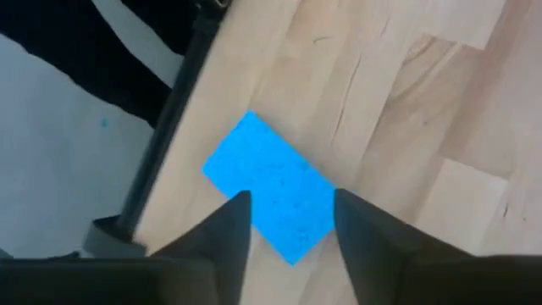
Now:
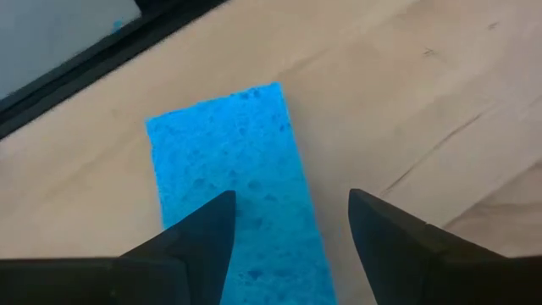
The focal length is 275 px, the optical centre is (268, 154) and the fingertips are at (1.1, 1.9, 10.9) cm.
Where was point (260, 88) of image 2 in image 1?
[245, 119]
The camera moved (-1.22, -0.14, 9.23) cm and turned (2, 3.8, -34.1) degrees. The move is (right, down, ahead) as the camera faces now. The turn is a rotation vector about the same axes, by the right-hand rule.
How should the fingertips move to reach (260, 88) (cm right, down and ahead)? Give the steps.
In image 1: (245, 119)
Lens distortion: small
Without the rotation = (245, 119) rotated by (-2, -3.8, 34.1) degrees = (249, 116)
Shift in y = 116 - 88 = 28 px
Pixels from centre = 116 - 154 = -38 px
Depth = (focal length * move down - pixels from centre * move ahead) / shift = (275 * (-0.14) - (-38) * 9.23) / 28 = (-38.5 - (-350.74)) / 28 = 312.24 / 28 = 11.2 cm
Right of the camera = (x - centre x) * depth / focal length = (260 - 268) * 11.2 / 275 = -0.3 cm
Down from the camera = (y - centre y) * depth / focal length = (88 - 154) * 11.2 / 275 = -2.7 cm
From the fingertips = (right, down, depth) - fingertips = (-0.3, -2.7, 11.2) - (1.1, 1.9, 10.9) = (-1.4, -4.6, 0.3) cm
Between the fingers? no
